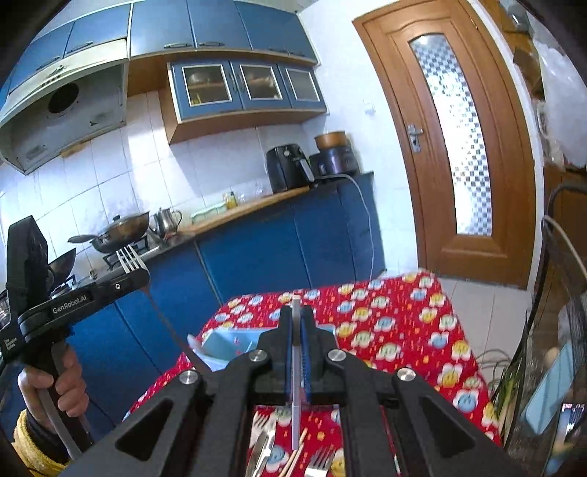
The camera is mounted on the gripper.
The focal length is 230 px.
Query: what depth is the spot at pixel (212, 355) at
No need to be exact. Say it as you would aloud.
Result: thirty centimetres
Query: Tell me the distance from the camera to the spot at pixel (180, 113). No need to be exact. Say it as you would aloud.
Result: eighty-three centimetres
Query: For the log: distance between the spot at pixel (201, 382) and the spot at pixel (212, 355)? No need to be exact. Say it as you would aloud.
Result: twenty-seven centimetres
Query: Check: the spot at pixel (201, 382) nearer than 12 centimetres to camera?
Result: yep
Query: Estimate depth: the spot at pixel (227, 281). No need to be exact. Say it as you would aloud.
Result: eighty-seven centimetres
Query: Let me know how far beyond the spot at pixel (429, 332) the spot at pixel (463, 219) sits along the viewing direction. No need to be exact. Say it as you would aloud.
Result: seventy-eight centimetres
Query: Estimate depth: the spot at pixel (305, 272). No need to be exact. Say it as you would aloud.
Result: one hundred fourteen centimetres
